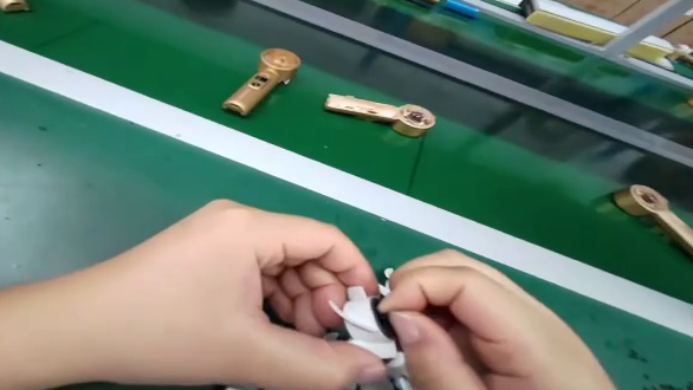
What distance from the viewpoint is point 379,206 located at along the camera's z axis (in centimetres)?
32.4

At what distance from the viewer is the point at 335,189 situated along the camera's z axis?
0.31 m

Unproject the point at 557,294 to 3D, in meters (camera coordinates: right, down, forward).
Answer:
(0.166, 0.103, 0.352)

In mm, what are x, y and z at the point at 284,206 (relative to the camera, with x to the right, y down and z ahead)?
(-51, 12, 292)

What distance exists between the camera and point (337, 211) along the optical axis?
307 mm

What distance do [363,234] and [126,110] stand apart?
236 millimetres

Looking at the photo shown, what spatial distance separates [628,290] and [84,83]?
528 mm

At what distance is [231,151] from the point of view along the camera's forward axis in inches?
11.59

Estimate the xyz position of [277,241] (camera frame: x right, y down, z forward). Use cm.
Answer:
(-2.8, 2.4, 14.6)

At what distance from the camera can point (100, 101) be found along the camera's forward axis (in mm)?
262

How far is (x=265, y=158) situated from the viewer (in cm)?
30.2

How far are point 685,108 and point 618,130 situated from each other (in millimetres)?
380

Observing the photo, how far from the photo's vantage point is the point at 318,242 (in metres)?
0.16

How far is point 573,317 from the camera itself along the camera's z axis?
35.1cm

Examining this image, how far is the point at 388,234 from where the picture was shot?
1.031 feet
